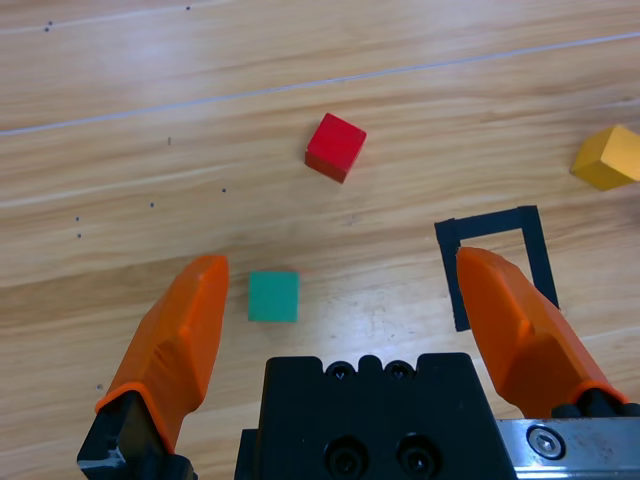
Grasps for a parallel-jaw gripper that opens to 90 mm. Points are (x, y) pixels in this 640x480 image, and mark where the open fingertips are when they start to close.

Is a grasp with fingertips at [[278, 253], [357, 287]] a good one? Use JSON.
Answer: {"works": false, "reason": "slips"}

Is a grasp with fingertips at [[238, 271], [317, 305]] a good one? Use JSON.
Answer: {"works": true}

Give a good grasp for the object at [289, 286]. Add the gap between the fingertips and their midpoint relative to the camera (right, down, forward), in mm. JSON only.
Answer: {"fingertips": [[241, 293], [311, 296]], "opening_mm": 61, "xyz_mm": [-38, 46, 349]}

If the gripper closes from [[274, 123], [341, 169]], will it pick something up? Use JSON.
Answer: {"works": false, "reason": "finger_hits_object"}

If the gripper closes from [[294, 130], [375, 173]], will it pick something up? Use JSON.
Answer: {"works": true}

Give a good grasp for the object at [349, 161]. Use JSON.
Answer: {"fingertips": [[304, 137], [363, 169]]}

